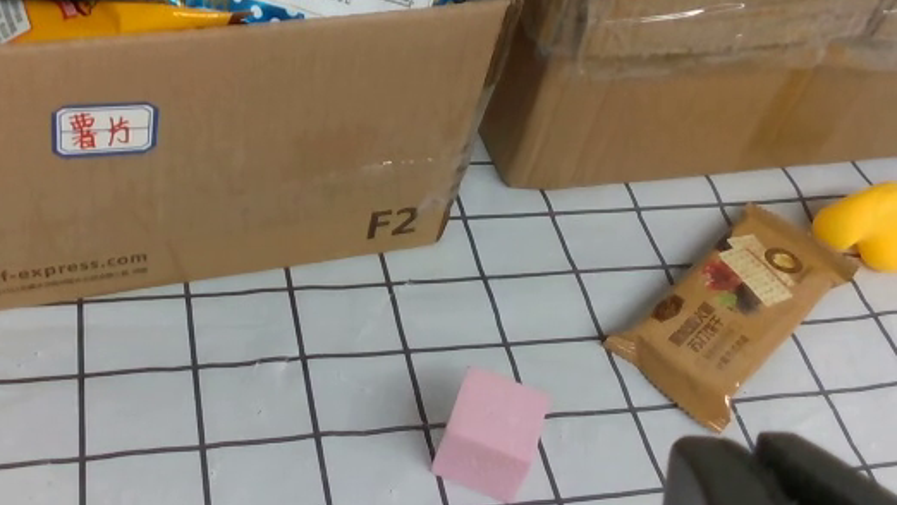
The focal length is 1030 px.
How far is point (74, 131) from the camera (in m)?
0.38
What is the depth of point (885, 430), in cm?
47.0
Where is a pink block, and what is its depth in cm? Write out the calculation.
Location: (494, 431)
Endpoints: (474, 489), (512, 381)
Span in pixels = sqrt((512 - 474)^2 + (489 - 381)^2) = 114 px
Physical span: about 4.7 cm
Depth = focal length * physical span / span in pixels = 1030 * 4.7 / 114 = 42.5 cm
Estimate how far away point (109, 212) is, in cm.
42.2
